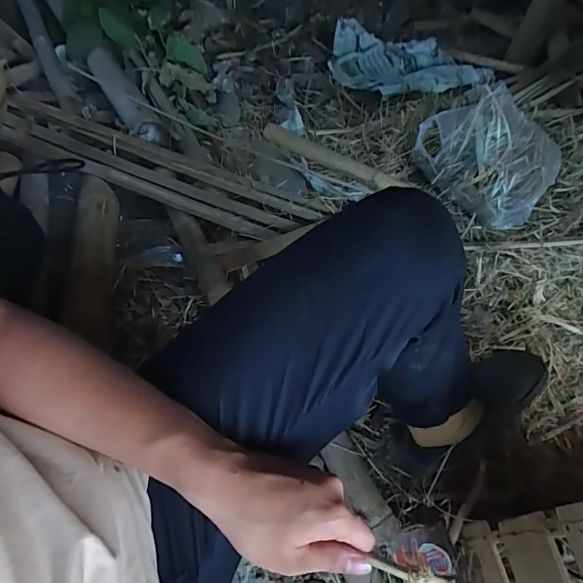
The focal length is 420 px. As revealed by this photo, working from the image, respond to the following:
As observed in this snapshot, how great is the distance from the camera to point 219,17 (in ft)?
4.637

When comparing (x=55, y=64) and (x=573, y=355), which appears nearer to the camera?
(x=573, y=355)

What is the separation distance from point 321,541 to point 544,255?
2.737 feet

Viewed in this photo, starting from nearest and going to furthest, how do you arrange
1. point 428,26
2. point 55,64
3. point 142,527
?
1. point 142,527
2. point 55,64
3. point 428,26

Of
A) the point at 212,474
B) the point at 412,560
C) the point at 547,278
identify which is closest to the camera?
the point at 212,474

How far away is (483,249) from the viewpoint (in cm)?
87.4

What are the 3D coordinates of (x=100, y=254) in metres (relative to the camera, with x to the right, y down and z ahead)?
(-0.334, -0.064, 0.731)

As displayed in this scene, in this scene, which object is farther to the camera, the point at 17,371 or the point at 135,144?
the point at 135,144

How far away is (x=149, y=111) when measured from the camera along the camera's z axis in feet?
3.045

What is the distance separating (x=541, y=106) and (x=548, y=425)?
38.29 inches

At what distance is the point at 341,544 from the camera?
12.21 inches

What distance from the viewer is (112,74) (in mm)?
1016

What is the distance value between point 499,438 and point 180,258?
0.656 meters

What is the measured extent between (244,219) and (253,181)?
0.410 feet

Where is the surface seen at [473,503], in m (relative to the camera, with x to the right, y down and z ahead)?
(0.283, 0.330, 0.648)

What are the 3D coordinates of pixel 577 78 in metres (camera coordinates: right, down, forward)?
(0.905, -0.672, 1.318)

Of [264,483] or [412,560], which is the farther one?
[412,560]

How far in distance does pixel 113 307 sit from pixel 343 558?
605 millimetres

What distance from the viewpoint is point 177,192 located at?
865 mm

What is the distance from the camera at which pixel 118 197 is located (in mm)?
860

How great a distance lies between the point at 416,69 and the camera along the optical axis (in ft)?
4.226

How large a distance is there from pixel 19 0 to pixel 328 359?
156.2cm

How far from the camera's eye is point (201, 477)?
30.0 cm
